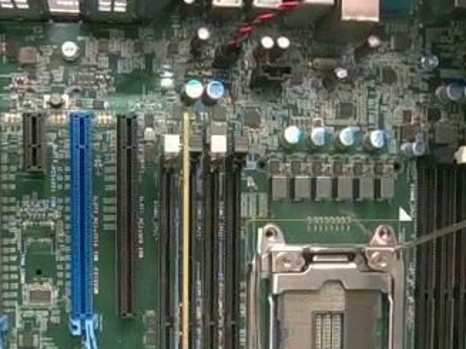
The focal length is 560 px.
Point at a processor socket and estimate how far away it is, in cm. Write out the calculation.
Position in the image: (327, 324)
Edge pixels: (248, 331), (402, 331)
Size in pixels = 402 - 248 = 154 px
Physical size ≈ 7.6 cm
Depth = focal length * physical size / size in pixels = 560 * 7.6 / 154 = 27.6 cm
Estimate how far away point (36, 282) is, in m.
0.254
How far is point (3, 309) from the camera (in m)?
0.253
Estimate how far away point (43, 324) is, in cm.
25.5
